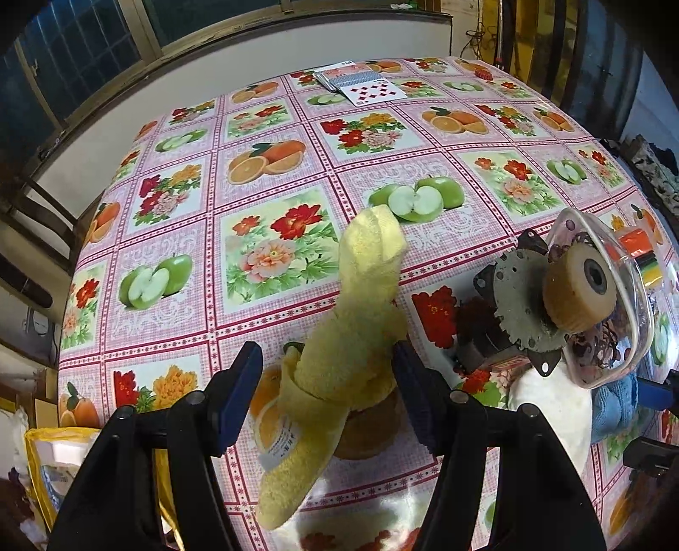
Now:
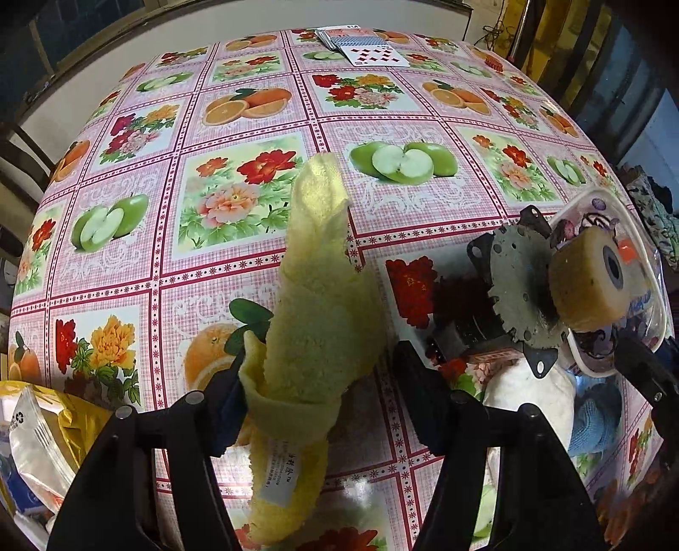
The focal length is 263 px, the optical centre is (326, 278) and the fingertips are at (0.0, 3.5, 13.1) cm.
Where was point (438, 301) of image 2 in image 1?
[459, 323]
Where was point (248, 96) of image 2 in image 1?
[265, 151]
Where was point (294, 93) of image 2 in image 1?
[307, 144]
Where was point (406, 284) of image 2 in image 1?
[431, 312]
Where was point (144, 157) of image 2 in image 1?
[179, 218]
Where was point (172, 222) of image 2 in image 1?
[219, 280]
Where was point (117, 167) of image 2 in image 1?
[154, 228]
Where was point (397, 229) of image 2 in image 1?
[418, 265]
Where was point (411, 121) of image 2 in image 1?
[417, 158]
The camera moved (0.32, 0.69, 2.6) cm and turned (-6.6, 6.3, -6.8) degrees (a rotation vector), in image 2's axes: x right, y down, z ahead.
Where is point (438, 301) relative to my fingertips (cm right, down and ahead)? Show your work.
Match in image 1: (459, 323)
Lens distortion: too large to triangulate
Depth by eye ≈ 13.6 cm
Right of the camera ≈ 6.2 cm
Down from the camera ≈ 1.3 cm
From the fingertips = (right, down, depth) - fingertips = (6.2, 1.3, 13.6) - (0.0, 3.5, 13.1) = (6.2, -2.2, 0.5) cm
Between the fingers? no
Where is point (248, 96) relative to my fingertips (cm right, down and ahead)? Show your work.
Match in image 1: (265, 151)
Lens distortion: too large to triangulate
Depth by eye ≈ 21.6 cm
Right of the camera ≈ -8.1 cm
Down from the camera ≈ -19.0 cm
From the fingertips = (right, down, depth) - fingertips = (-8.1, -19.0, 21.6) - (0.0, 3.5, 13.1) = (-8.1, -22.5, 8.5) cm
Between the fingers? no
